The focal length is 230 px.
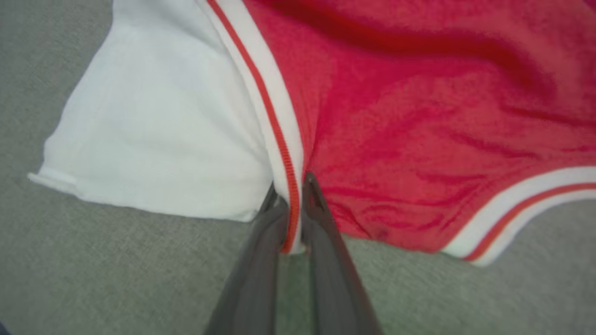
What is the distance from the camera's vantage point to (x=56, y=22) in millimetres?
119

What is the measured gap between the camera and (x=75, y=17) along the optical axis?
0.120 metres

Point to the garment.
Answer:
(419, 116)

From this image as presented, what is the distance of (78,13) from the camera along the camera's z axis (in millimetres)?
119
